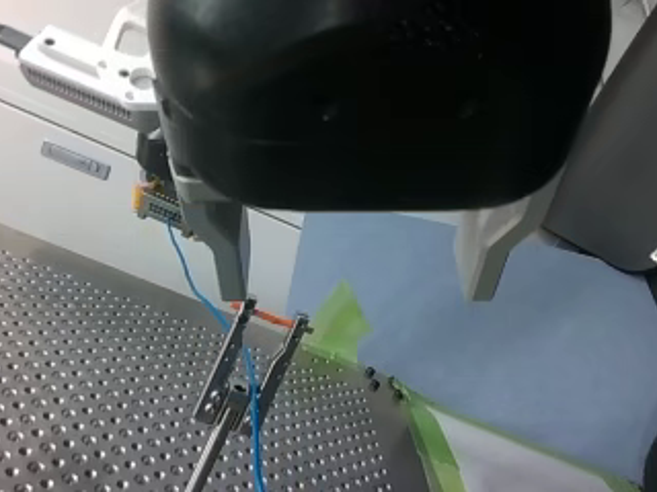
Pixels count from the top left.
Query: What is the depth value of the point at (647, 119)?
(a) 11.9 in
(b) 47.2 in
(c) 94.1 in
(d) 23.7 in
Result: b
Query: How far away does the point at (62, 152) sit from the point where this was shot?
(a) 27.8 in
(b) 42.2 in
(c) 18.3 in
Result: b
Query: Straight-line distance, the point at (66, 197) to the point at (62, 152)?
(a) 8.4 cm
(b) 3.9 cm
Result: a
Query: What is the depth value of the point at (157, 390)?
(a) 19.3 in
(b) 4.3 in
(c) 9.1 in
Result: a
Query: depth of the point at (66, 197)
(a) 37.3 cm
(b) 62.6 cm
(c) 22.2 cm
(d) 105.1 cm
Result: d
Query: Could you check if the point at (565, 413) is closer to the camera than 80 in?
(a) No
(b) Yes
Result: b
